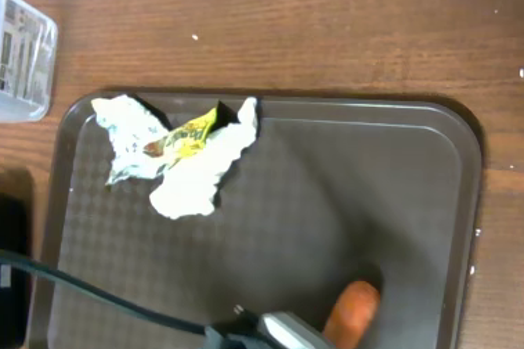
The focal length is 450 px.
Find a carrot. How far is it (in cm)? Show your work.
Location: (351, 316)
Opposite edges: (330, 315), (363, 333)
Size in pixels = sqrt((363 - 330)^2 + (333 - 315)^2) = 38 px
Real size ≈ 2.7 cm
Depth = focal length * real size / size in pixels = 450 * 2.7 / 38 = 32.0 cm
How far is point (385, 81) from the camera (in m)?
0.361
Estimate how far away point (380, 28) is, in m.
0.365
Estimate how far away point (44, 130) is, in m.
0.484
